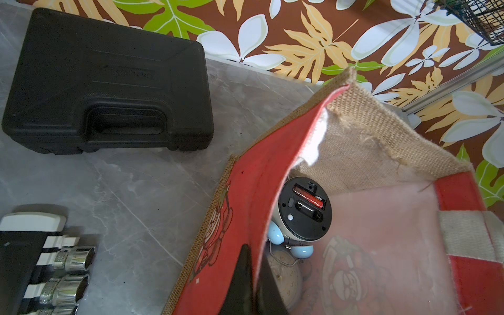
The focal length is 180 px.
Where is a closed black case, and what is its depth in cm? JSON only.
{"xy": [109, 82], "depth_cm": 24.2}
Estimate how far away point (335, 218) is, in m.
0.274
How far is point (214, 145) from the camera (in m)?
0.341
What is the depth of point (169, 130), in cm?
25.6
